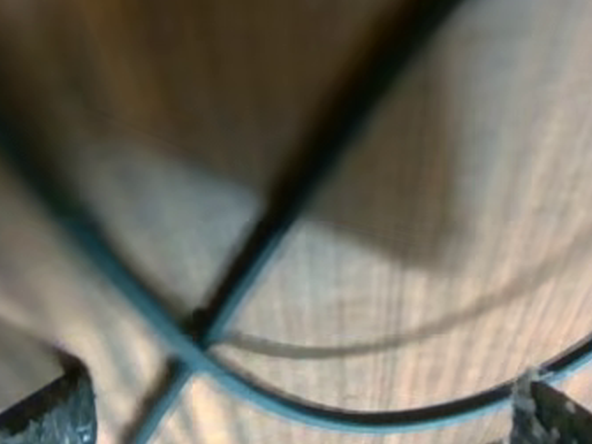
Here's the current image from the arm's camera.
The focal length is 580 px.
farthest of the spot at pixel column 456, row 266 and the spot at pixel column 317, row 41 ... The spot at pixel column 456, row 266.
the spot at pixel column 453, row 294 depth estimate ... 11.7 centimetres.
camera range to the spot at pixel column 366, row 381 ... 13.2 centimetres.
farther-by the spot at pixel column 115, row 428 vs the spot at pixel column 373, row 218 ... 2.1 centimetres.
